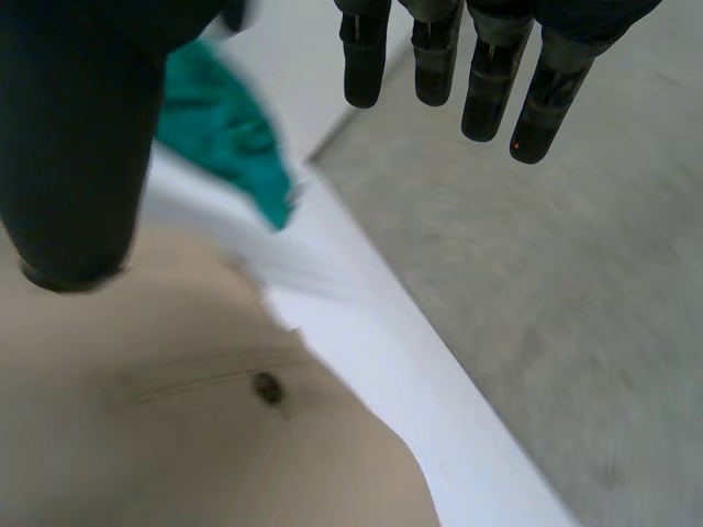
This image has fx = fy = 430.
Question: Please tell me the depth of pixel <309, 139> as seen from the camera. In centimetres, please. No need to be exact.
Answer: Roughly 93 cm

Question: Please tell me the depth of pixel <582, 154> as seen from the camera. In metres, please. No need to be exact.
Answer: Roughly 0.64 m

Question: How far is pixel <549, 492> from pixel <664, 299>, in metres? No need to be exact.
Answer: Roughly 0.29 m

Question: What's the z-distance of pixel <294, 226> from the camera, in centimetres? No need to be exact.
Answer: Roughly 59 cm

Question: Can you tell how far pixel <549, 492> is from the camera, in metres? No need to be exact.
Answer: Roughly 0.56 m

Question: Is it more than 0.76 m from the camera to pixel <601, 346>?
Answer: No

